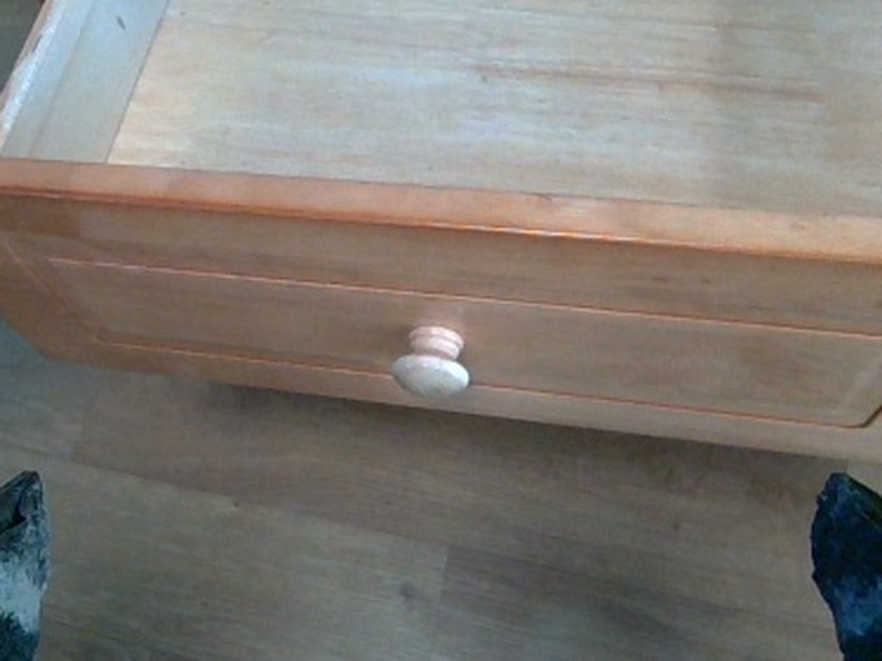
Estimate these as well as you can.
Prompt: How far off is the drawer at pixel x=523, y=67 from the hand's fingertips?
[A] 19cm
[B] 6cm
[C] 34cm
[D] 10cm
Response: C

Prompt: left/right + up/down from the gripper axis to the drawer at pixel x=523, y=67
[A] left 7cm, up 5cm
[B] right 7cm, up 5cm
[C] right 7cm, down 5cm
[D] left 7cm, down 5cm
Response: C

